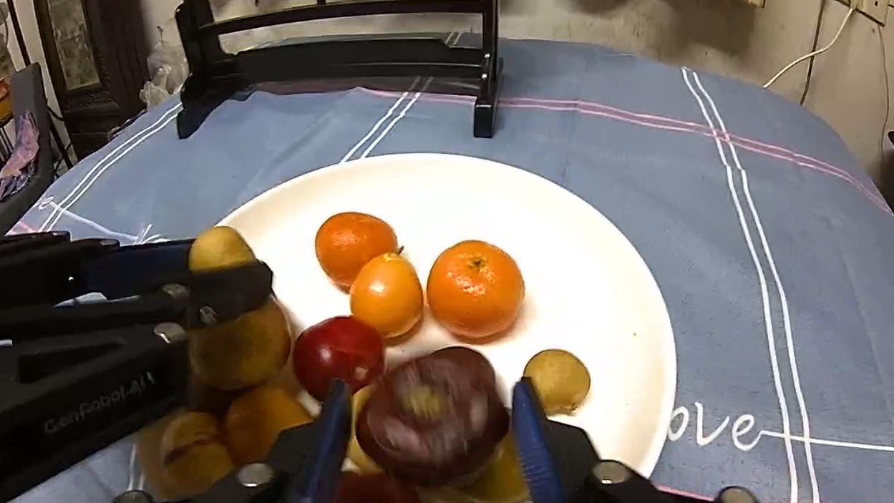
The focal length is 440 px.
Width of the dark red fruit please. Use centimeters. No need to be exact. Answer: about 4 centimeters
The dark red fruit is how far from the camera (centimeters)? No need to be exact. Answer: about 10 centimeters
Estimate the distance that separates the white plate at (585, 256) and the dark red fruit at (434, 417). Use centimeters. No need to be exact. Answer: about 15 centimeters
